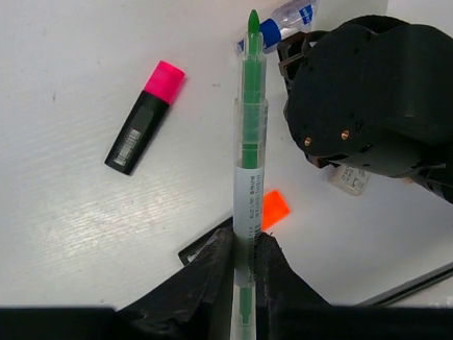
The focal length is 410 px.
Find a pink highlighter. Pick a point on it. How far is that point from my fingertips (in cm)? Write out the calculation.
Where the fingertips would meet: at (245, 241), depth ≈ 14.9 cm
Pink highlighter: at (144, 116), depth ≈ 35.4 cm
Ahead = object depth − fingertip depth = 35.4 − 14.9 = 20.5 cm
Right of the fingertips ≈ -9.6 cm
Down from the fingertips ≈ -8.5 cm
Straight-line distance = √(ahead² + right² + down²) = √(20.5² + (-9.6)² + (-8.5)²) = 24.2 cm
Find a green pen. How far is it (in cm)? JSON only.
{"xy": [251, 150], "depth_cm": 12.1}
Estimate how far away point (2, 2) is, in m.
0.358
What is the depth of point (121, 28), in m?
0.372
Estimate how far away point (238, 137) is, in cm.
12.0
